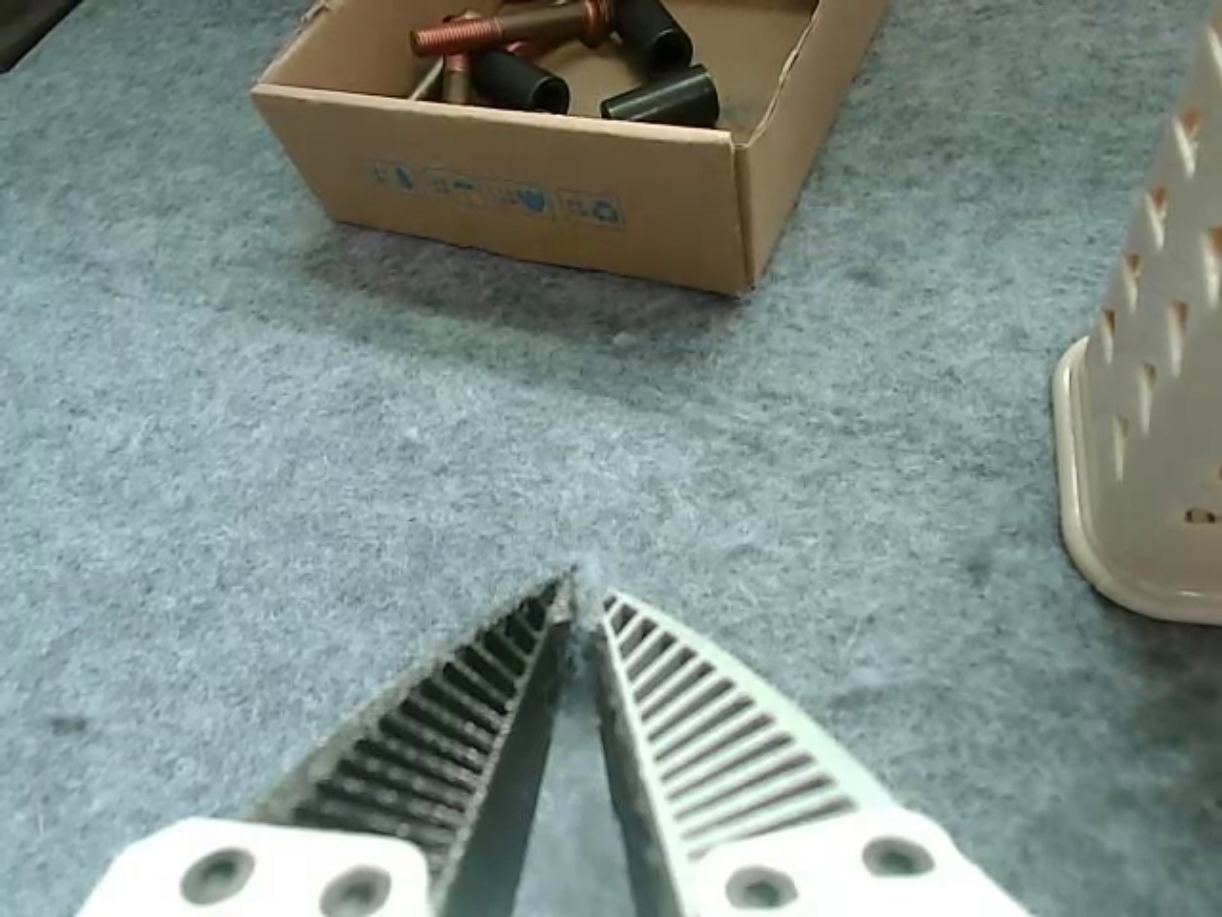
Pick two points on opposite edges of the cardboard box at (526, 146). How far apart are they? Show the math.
Actual size ≈ 15.9 cm
Edge pixels: (283, 146), (818, 146)
Size in pixels = 818 − 283 = 535 px
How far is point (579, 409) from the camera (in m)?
0.23
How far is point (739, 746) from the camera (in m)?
0.10
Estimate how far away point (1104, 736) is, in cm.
16.1
